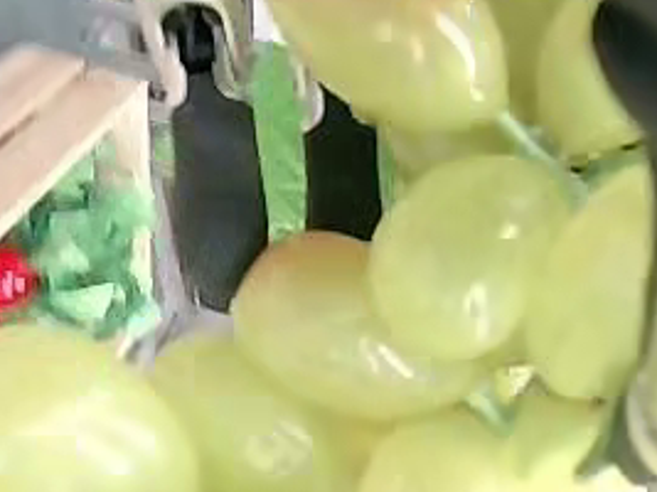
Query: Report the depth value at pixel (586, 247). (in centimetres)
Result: 8.5 centimetres
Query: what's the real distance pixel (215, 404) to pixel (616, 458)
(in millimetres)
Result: 49 millimetres
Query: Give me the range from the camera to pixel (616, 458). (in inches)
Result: 3.4 inches
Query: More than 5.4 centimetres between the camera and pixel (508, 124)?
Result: Yep
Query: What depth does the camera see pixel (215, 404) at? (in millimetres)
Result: 95 millimetres
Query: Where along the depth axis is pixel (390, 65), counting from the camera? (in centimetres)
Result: 9.5 centimetres
